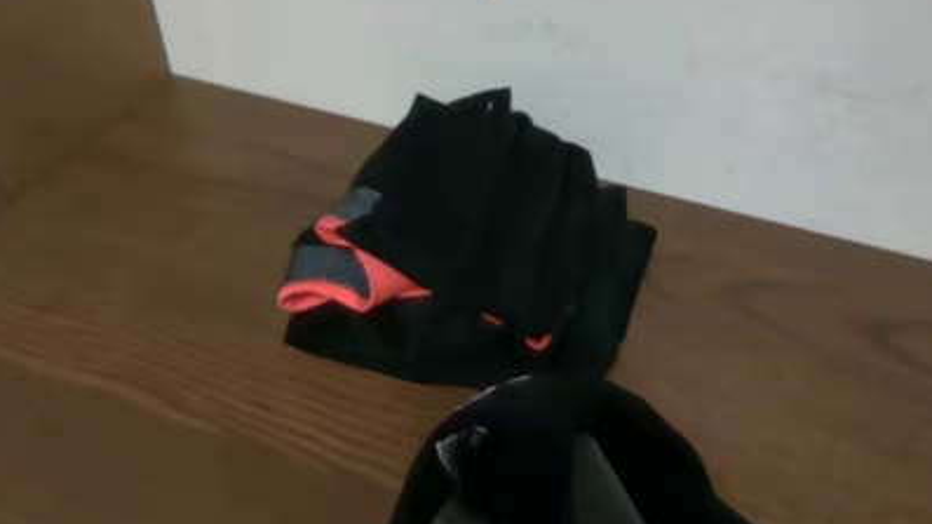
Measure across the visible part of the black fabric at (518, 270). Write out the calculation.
Real size: about 20.7 cm
Opposite edges: (373, 205), (628, 320)
Size in pixels = sqrt((628 - 373)^2 + (320 - 205)^2) = 280 px
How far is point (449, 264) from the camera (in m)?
0.490
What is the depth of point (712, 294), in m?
0.622
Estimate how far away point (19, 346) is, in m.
0.542
